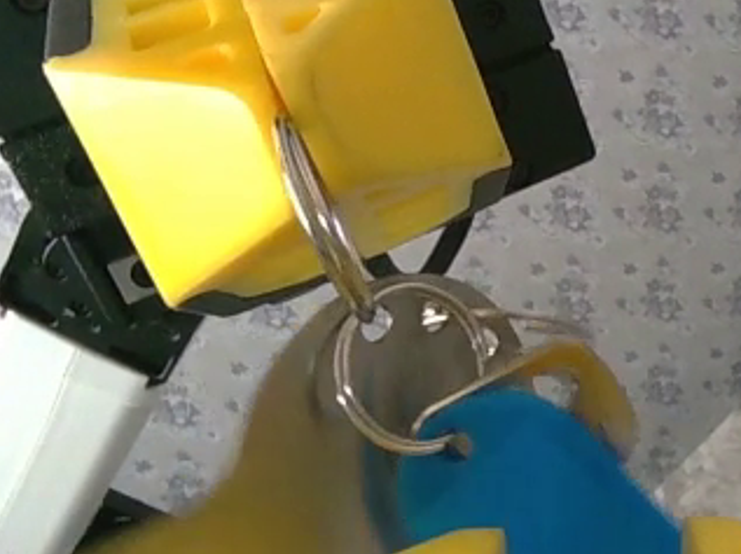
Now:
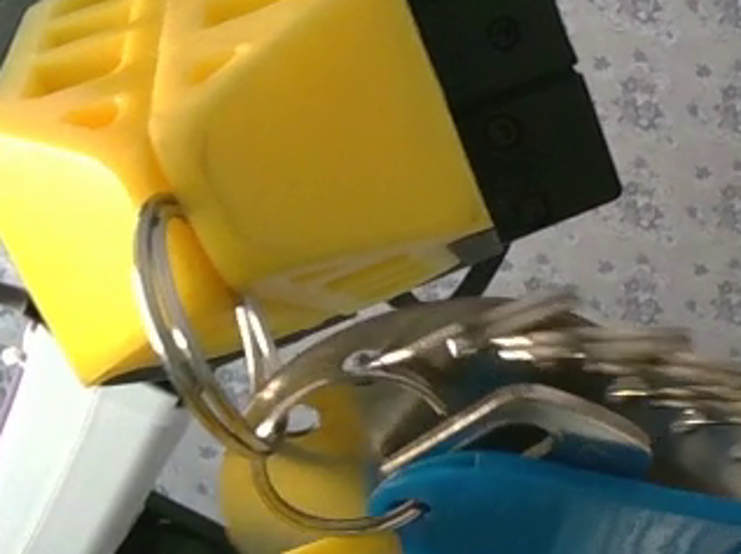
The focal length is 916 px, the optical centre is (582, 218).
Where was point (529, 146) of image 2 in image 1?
moved
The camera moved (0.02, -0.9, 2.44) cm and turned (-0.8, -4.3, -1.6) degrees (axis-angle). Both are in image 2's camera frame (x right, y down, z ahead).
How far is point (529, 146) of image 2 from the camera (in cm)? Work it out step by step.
Same point in image 1: it moved, so can't triangulate
Depth by eye ≈ 16.1 cm
